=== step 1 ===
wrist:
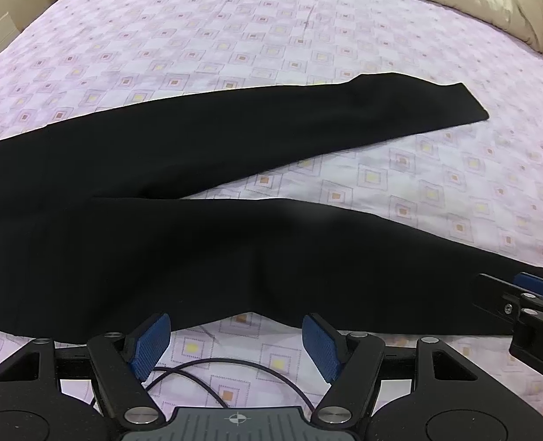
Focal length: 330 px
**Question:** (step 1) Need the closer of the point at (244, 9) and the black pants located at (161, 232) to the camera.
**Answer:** I'd say the black pants located at (161, 232).

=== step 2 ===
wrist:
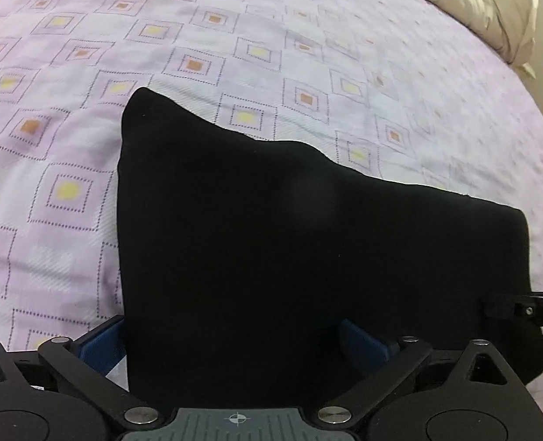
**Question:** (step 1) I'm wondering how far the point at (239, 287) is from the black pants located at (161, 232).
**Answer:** It comes to 9.8 cm.

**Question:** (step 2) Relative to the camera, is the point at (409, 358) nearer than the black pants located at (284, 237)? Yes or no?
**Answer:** yes

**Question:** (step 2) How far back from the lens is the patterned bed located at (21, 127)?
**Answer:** Depth: 13.9 cm.

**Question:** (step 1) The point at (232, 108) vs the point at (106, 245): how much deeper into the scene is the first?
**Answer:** 9.7 cm, approximately.

